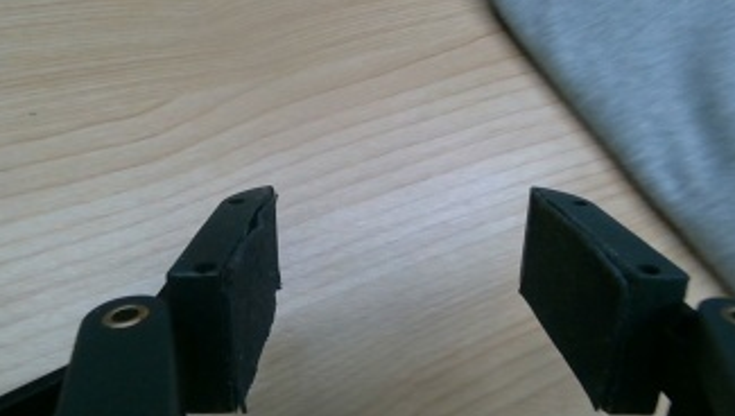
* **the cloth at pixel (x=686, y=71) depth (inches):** 7.0
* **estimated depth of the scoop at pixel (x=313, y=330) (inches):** not in the image
